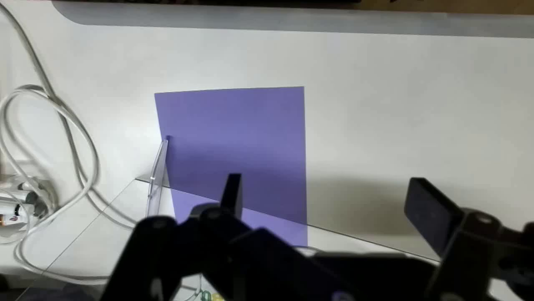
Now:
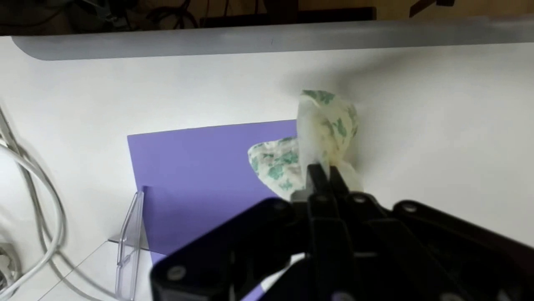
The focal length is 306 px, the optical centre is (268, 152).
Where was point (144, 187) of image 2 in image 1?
[167, 136]
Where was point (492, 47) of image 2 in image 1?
[448, 38]
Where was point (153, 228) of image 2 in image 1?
[174, 170]
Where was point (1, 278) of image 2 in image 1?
[44, 208]
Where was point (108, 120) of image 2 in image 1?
[138, 79]
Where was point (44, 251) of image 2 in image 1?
[81, 188]
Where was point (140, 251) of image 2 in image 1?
[162, 189]
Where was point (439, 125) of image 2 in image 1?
[404, 96]
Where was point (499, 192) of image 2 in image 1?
[442, 148]
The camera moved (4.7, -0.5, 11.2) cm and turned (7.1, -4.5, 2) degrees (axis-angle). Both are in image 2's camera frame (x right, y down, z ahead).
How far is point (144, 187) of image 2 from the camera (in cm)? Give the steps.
In image 1: (167, 136)
Lens distortion: small
With the camera's turn undone = (167, 136) rotated by (-7.1, 4.5, -2) degrees = (193, 177)
Parallax in x = 193 - 144 = 49 px
Pixels from centre = 193 - 268 = -75 px
Depth = (focal length * move right - pixels from centre * move ahead) / parallax = (306 * 4.7 - (-75) * 11.2) / 49 = (1438.2 - (-840)) / 49 = 2278.2 / 49 = 46.5 cm
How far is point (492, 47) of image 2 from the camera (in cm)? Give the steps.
In image 1: (448, 38)
Lens distortion: small
With the camera's turn undone = (448, 38) rotated by (-7.1, 4.5, -2) degrees = (470, 68)
Parallax in x = 470 - 492 = -22 px
Pixels from centre = 470 - 268 = 202 px
Depth = (focal length * move right - pixels from centre * move ahead) / parallax = (306 * 4.7 - 202 * 11.2) / (-22) = (1438.2 - 2262.4) / (-22) = -824.2 / (-22) = 37.5 cm
